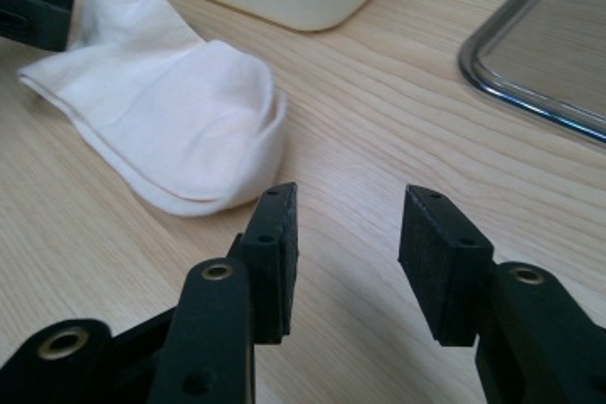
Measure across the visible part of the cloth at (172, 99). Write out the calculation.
Real span: about 8.2 cm
Endpoints: (111, 163), (225, 44)
Apparent span = sqrt((225 - 111)^2 + (163 - 44)^2) = 165 px
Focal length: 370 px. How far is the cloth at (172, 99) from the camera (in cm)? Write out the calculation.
Distance = focal length * real span / apparent span = 370 * 8.2 / 165 = 18.4 cm
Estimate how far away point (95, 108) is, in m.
0.193
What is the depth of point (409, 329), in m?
0.121
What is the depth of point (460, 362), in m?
0.114
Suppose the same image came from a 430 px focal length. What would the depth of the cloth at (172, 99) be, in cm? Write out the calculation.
Distance = focal length * real span / apparent span = 430 * 8.2 / 165 = 21.4 cm
